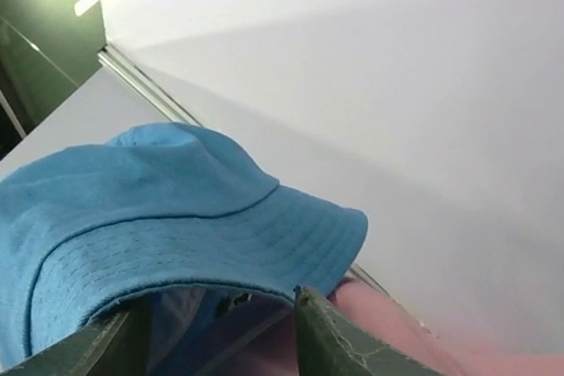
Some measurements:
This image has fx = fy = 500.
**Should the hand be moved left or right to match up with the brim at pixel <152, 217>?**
left

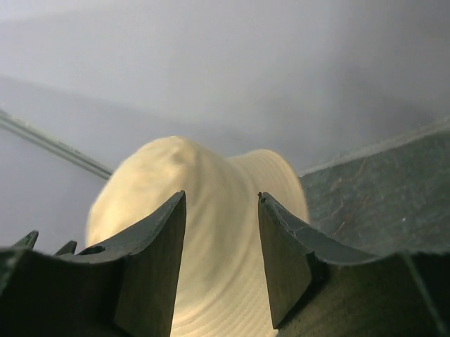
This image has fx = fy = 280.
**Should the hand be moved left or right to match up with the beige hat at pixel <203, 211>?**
left

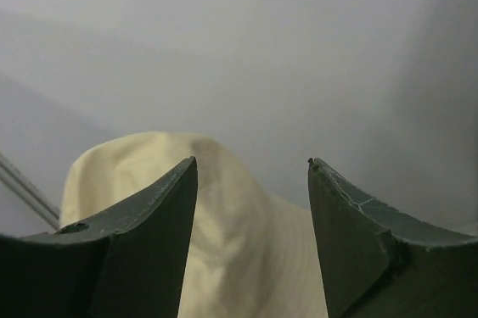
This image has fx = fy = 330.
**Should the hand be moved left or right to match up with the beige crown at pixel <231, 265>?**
left

